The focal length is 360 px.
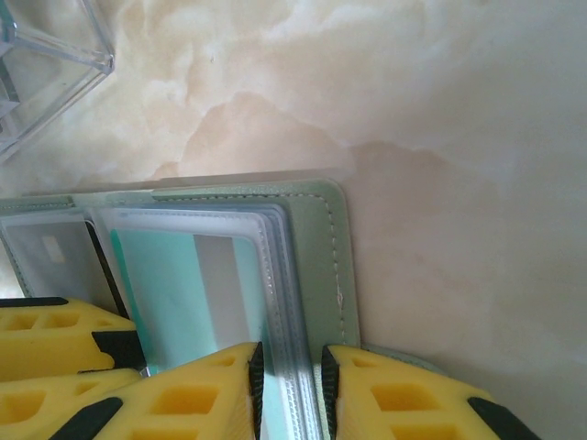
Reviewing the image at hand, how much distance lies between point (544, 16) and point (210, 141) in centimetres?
7.1

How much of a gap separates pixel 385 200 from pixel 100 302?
0.115 metres

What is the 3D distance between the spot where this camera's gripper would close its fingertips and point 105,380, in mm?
54

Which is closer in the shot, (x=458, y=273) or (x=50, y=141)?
(x=458, y=273)

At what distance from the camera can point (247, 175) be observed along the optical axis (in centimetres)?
9.0

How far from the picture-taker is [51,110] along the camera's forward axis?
121 mm

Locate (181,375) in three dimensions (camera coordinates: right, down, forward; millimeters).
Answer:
(-23, 30, 72)

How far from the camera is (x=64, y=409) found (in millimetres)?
87

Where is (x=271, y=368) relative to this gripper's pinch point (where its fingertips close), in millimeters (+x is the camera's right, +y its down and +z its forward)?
(-7, 3, 2)

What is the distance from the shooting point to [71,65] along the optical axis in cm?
10.9

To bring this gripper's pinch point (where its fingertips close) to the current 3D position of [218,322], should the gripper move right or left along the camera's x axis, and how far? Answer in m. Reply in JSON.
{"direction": "left", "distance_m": 0.022}

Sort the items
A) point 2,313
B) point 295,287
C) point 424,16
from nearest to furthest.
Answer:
point 424,16 < point 295,287 < point 2,313

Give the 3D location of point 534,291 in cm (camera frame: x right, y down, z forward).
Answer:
(4.5, 1.3, 6.7)

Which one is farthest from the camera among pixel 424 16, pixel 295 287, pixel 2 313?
pixel 2 313

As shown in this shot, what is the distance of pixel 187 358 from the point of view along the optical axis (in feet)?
0.379

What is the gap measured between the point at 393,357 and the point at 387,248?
1.10 inches

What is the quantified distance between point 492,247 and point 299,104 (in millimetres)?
48

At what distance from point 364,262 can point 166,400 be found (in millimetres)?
49

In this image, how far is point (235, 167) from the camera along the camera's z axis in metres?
0.091

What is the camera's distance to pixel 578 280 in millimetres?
63

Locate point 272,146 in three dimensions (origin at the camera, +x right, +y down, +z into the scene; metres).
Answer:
(-0.005, -0.018, 0.084)

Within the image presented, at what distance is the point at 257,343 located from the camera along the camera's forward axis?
0.088m

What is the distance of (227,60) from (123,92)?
0.126 feet

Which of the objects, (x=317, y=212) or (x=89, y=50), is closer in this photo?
(x=317, y=212)

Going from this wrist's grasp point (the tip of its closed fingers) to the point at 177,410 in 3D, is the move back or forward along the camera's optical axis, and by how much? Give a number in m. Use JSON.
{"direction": "back", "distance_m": 0.023}

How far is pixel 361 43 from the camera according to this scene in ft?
0.220
